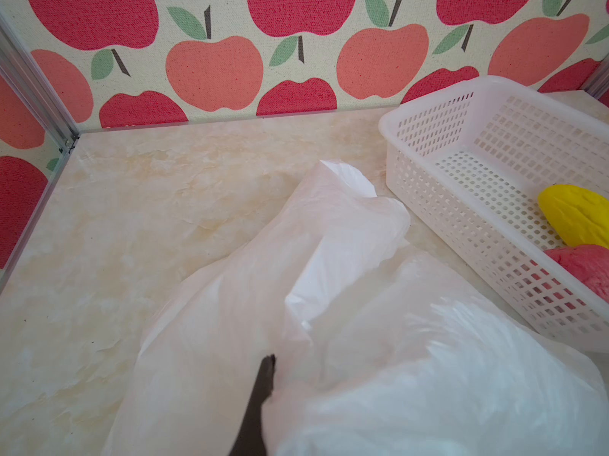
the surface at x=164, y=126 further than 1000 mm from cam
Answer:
nope
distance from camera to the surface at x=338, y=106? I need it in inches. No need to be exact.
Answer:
Maybe 24 in.
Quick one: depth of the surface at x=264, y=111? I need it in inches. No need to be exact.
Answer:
I'd estimate 22 in.
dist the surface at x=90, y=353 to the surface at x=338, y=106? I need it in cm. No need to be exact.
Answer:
approx 61 cm
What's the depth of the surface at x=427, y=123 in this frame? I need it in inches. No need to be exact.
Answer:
I'd say 17 in.
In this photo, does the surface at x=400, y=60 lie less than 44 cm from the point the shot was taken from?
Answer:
nope
